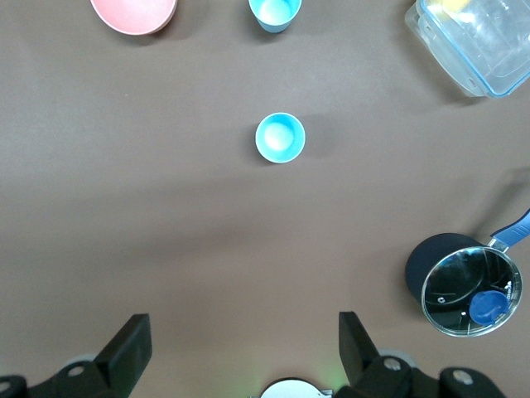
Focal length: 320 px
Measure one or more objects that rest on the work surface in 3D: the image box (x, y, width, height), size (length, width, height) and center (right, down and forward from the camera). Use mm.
1. light blue cup: [256, 113, 50, 50], [80, 78, 55], [25, -103, 547] mm

